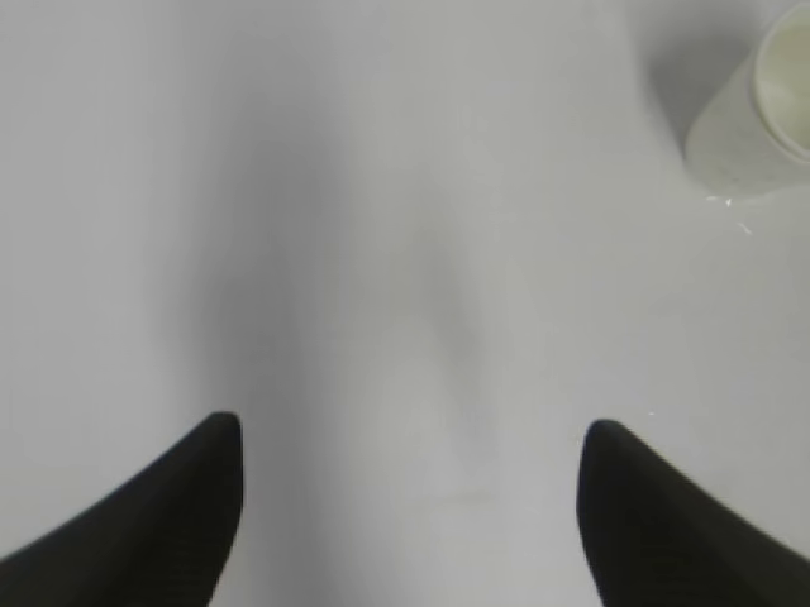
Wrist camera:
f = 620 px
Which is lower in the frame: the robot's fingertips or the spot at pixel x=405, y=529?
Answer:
The spot at pixel x=405, y=529.
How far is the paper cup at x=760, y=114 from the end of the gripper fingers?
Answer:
About 21.0 cm.
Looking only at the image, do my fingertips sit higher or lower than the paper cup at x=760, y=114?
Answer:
Lower.
